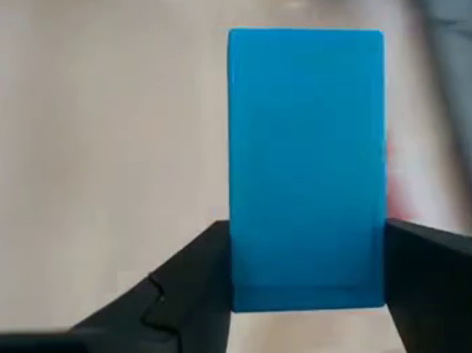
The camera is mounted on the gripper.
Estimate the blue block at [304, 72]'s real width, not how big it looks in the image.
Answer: 3 centimeters
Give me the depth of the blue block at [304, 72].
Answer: 10 centimeters
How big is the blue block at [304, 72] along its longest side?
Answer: 6 centimeters
